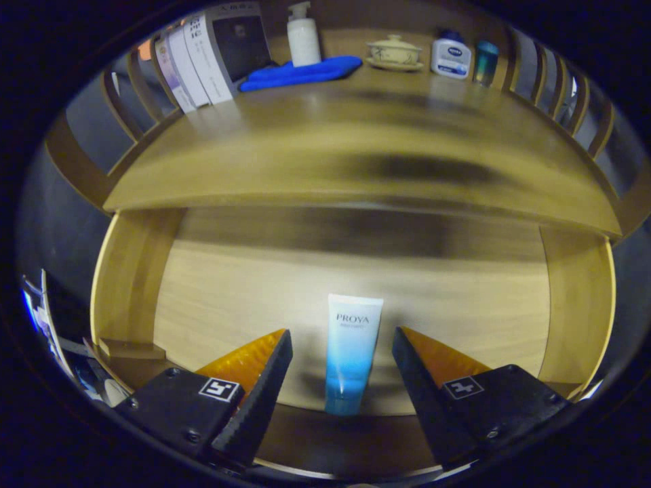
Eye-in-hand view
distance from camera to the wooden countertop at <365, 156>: 10 cm
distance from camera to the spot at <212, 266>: 22 cm
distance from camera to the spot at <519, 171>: 9 cm
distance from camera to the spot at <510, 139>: 10 cm
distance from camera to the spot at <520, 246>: 17 cm
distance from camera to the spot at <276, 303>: 19 cm
